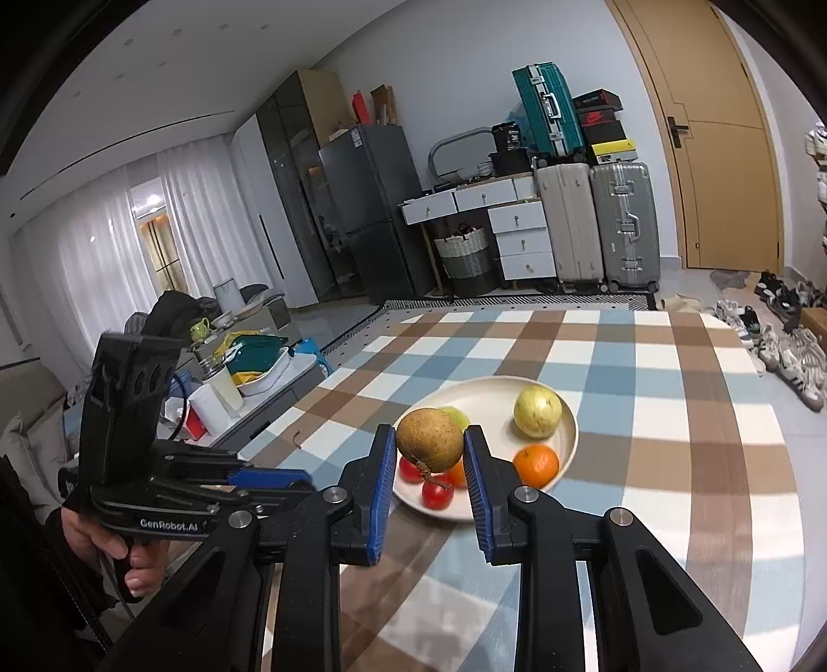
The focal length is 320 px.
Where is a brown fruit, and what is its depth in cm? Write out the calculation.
Pixel: (429, 439)
Opposite edges: (406, 415), (453, 465)
Span in pixels = √((453 - 406)² + (465 - 415)²) = 69 px
Real span ≈ 2.7 cm
Distance from the camera = focal length × real span / span in pixels = 320 × 2.7 / 69 = 12.5 cm
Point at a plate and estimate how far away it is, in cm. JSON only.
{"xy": [486, 400], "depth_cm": 37.7}
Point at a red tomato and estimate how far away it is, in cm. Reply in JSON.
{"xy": [438, 498], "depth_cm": 24.9}
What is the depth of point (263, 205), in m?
2.863
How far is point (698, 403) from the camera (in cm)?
25.7
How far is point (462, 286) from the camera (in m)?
2.147
